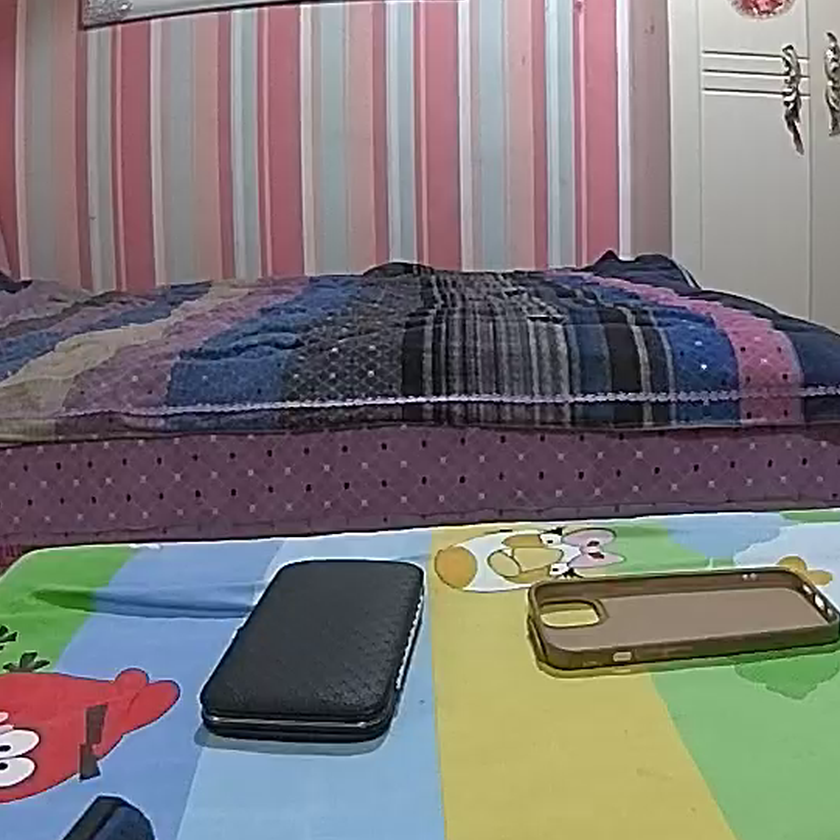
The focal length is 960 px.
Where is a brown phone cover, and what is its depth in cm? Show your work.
Pixel: (651, 618)
Opposite edges: (528, 629), (833, 605)
Size in pixels = √((833 − 528)² + (629 − 605)²) = 306 px
Actual size ≈ 15.9 cm
Depth = focal length × actual size ÷ size in pixels = 960 × 15.9 ÷ 306 = 49.9 cm
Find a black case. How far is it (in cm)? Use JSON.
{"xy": [314, 666], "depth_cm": 40.6}
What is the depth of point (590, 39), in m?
2.908
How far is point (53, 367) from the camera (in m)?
1.320
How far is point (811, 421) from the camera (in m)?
1.242
